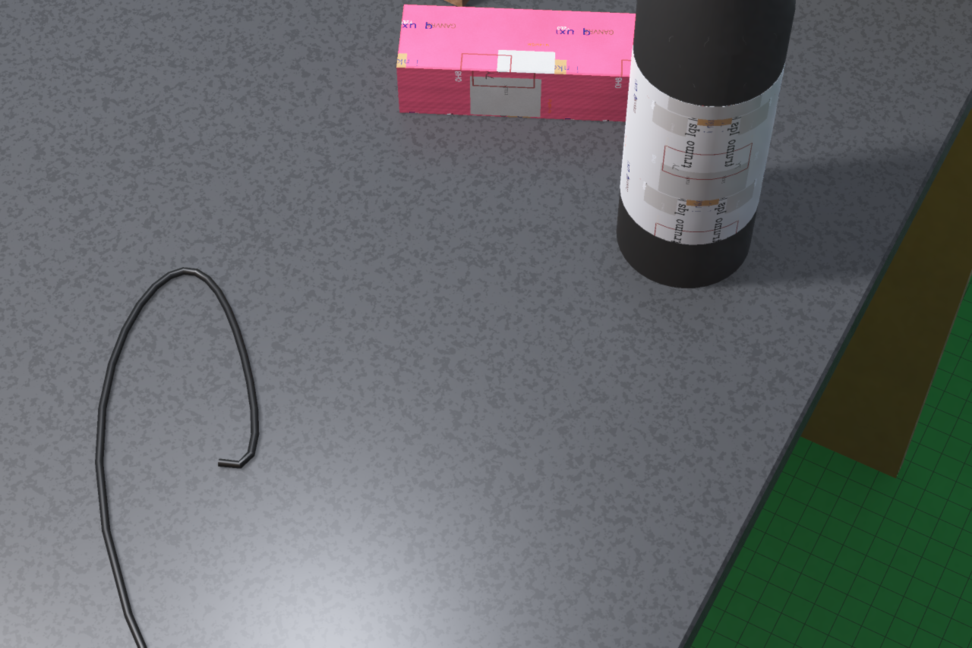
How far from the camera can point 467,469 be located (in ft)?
3.056

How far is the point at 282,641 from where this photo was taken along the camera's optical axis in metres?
0.876

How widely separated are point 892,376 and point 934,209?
0.268 meters

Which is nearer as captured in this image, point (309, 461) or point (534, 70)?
point (309, 461)

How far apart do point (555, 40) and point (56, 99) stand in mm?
301

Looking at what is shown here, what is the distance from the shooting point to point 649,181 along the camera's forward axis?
937mm

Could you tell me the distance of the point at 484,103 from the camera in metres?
1.060

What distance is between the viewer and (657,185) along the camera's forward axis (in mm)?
935

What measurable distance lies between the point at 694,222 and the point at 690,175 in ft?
0.126

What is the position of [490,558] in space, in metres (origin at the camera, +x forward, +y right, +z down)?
(0.902, 0.002, 0.117)

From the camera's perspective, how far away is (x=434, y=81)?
1.047 meters

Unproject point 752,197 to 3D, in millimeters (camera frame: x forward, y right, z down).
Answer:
(954, 141, -67)

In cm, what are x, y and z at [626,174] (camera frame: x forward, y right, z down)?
(96.0, 7.5, -8.0)

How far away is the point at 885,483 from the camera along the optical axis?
1971 mm

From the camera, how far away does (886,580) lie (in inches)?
74.96

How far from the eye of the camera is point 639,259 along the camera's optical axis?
0.995 meters

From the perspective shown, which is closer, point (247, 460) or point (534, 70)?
point (247, 460)

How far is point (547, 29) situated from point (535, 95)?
40 mm

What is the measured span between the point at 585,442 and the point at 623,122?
0.223 metres

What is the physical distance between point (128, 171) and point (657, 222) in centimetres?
31.4

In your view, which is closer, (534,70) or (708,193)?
(708,193)
